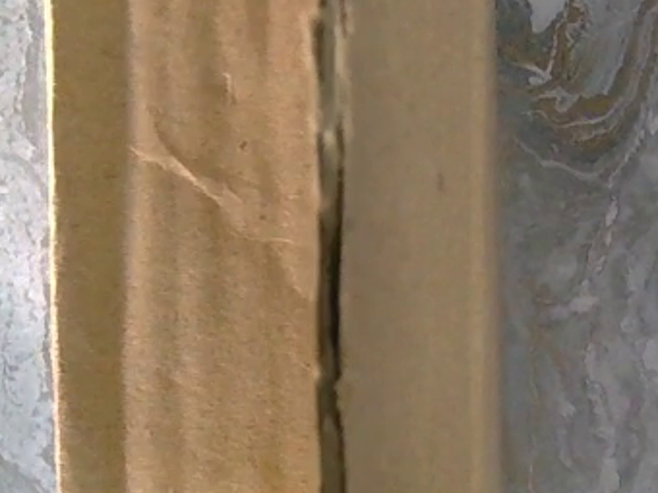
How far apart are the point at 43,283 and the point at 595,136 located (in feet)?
0.623

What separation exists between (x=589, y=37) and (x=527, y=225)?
0.219ft

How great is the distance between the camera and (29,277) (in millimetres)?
263

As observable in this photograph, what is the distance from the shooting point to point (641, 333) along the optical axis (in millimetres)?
245

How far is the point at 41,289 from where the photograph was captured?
262 millimetres

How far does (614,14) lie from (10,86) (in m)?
0.202

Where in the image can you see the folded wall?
(415,211)

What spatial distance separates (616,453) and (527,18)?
15.1cm

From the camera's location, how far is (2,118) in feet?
0.869

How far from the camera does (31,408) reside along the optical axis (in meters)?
0.261

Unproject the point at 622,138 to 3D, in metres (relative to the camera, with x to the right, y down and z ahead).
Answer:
(0.099, -0.037, 0.247)

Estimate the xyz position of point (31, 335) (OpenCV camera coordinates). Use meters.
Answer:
(-0.097, 0.030, 0.262)

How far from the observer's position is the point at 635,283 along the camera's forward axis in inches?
9.67

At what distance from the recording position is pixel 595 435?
0.805 feet

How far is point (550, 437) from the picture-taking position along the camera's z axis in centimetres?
24.7
